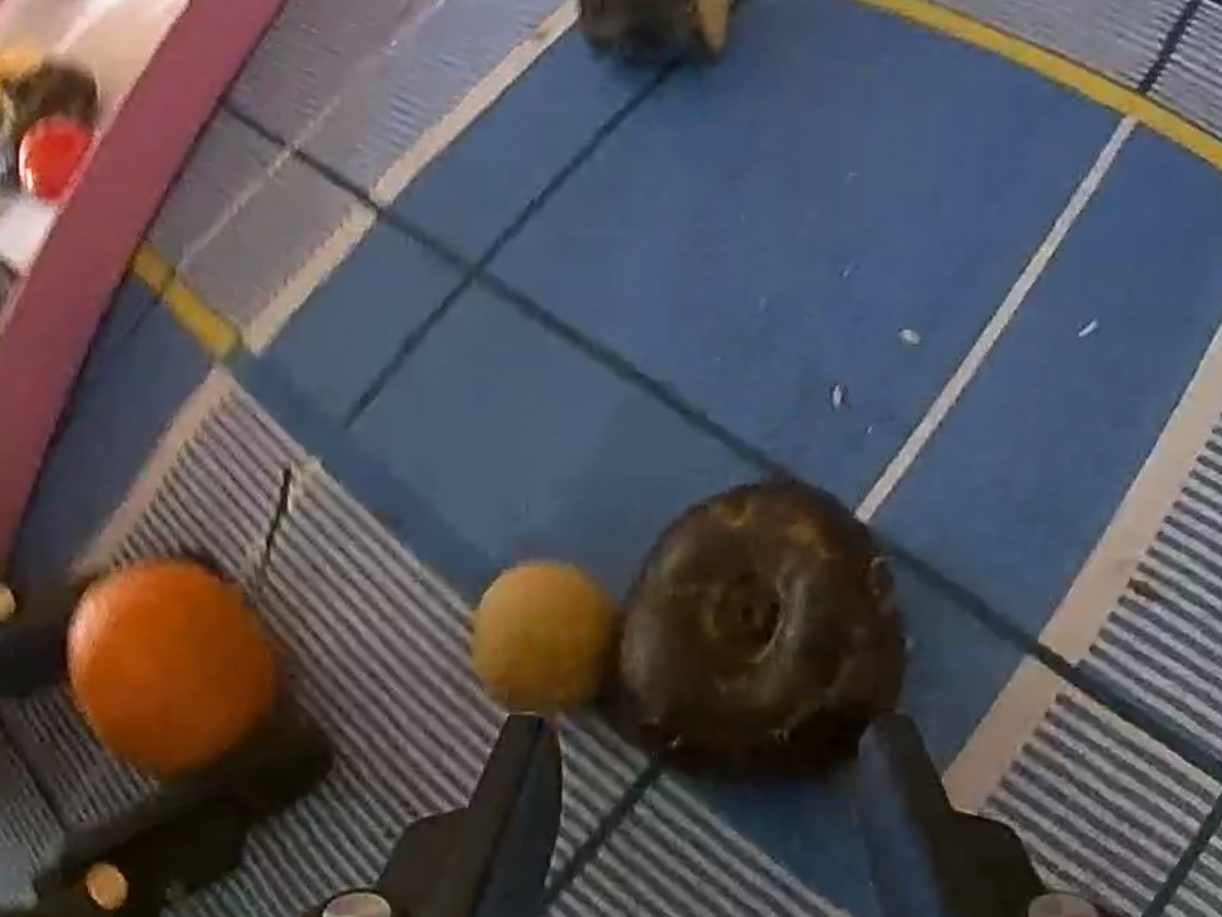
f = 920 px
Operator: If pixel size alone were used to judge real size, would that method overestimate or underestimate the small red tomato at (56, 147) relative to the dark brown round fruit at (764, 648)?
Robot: Underestimate
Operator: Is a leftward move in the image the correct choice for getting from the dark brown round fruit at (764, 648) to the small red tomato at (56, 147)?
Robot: Yes
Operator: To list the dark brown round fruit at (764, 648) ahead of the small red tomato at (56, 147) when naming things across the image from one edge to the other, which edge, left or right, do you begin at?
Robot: Right
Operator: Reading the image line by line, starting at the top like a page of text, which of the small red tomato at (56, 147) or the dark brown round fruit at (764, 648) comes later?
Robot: The dark brown round fruit
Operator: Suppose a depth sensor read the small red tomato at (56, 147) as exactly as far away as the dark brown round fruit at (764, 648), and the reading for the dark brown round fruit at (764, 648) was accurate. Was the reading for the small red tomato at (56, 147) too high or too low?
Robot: Too low
